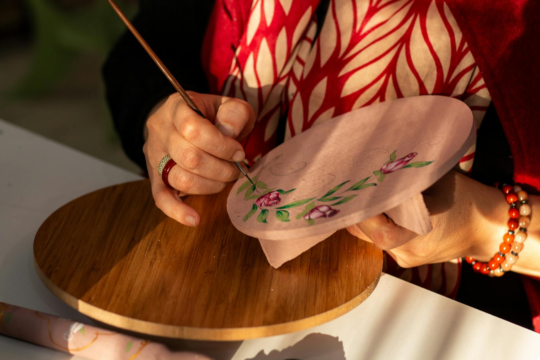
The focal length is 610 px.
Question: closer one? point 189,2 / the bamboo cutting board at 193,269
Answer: The bamboo cutting board at 193,269 is closer to the camera.

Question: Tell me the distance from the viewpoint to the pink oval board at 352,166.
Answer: It's roughly 42.3 centimeters from the lens.

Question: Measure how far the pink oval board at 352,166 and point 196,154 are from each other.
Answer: That's roughly 11.5 centimeters.

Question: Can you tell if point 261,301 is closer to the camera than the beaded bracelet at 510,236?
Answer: yes

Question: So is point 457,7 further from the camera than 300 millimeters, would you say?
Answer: yes

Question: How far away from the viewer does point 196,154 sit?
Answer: Looks like 44.8 centimeters.

